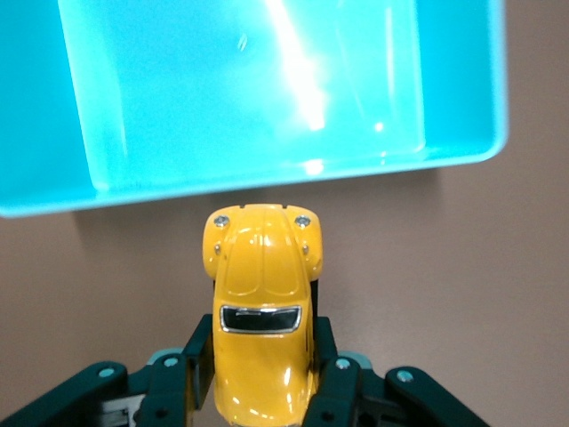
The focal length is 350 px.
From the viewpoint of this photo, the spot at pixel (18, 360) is 13.3 inches away.
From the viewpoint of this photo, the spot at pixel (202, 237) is 12.5 inches away.
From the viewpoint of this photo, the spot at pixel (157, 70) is 11.8 inches away.
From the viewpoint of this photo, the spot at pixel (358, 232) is 12.4 inches away.
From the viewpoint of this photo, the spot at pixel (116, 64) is 11.8 inches away.
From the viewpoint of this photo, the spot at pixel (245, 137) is 12.0 inches away.
